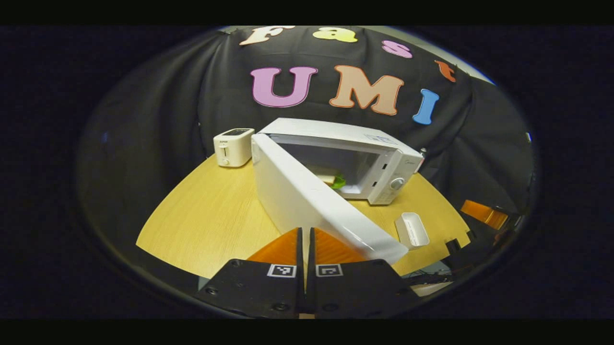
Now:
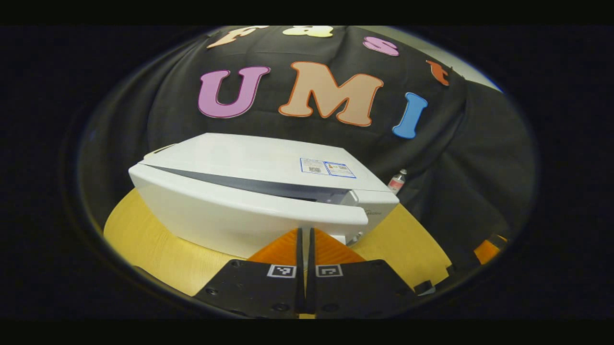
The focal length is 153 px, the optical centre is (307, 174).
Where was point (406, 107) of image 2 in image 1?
[422, 100]
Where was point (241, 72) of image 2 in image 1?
[291, 70]
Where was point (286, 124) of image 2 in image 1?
[334, 113]
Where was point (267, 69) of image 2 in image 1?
[315, 69]
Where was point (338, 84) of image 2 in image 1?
[371, 83]
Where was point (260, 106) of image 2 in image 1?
[311, 98]
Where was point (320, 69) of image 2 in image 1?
[356, 72]
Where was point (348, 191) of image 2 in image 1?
[394, 151]
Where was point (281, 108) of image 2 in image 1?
[331, 101]
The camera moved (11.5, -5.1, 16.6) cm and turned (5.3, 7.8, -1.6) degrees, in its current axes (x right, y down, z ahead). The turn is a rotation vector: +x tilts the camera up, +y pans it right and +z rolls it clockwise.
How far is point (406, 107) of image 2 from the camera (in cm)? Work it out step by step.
Match in image 1: (422, 100)
Lens distortion: too large to triangulate
Estimated depth ≈ 46.1 cm
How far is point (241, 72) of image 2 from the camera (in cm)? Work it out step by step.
Match in image 1: (291, 70)
Lens distortion: too large to triangulate
Estimated depth ≈ 39.7 cm
